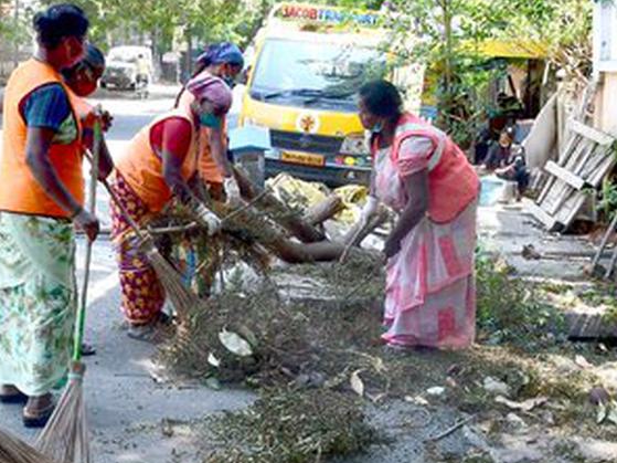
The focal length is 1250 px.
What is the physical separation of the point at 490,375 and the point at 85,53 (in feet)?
8.11

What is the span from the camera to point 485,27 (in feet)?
28.7

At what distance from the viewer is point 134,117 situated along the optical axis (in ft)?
101

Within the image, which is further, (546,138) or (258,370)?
(546,138)

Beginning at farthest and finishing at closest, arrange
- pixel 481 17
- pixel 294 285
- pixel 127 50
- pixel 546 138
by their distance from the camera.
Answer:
pixel 127 50
pixel 546 138
pixel 481 17
pixel 294 285

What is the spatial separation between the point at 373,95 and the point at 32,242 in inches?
78.0

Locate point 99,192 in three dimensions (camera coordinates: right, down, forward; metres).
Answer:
(-1.68, -0.31, 9.96)

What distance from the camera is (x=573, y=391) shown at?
595 cm

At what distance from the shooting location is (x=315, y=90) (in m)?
13.1

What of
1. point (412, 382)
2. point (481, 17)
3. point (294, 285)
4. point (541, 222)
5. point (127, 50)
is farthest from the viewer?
point (127, 50)

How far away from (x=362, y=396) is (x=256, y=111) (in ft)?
25.0

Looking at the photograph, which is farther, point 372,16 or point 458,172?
point 372,16

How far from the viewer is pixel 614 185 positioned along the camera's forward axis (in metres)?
10.9

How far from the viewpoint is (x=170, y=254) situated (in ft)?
21.8

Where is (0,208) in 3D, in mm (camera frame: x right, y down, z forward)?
(-1280, -98, 5115)

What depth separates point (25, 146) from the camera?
4.97 m

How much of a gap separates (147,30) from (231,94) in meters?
46.5

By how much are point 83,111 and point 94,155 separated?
1.36 feet

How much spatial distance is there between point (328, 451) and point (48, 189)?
4.94 feet

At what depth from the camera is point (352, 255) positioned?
7.18 meters

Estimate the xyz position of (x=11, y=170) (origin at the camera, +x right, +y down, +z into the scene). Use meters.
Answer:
(-1.23, -0.25, 5.11)

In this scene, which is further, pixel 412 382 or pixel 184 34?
pixel 184 34

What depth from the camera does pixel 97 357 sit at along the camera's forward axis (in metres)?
6.44
